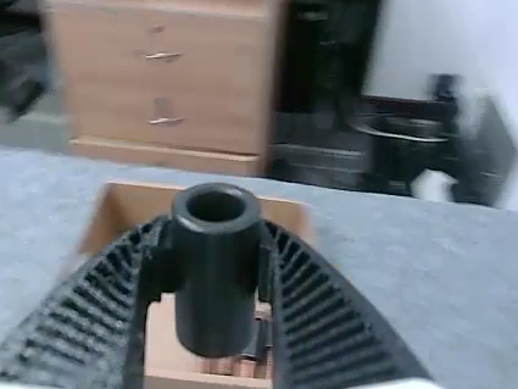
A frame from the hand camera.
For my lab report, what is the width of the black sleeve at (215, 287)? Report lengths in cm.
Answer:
Probably around 1.8 cm.
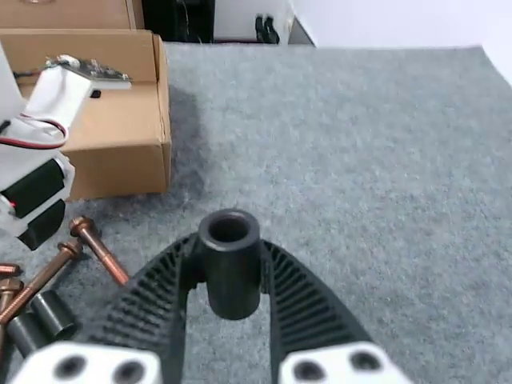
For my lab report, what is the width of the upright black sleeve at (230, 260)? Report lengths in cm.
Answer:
Probably around 1.9 cm.
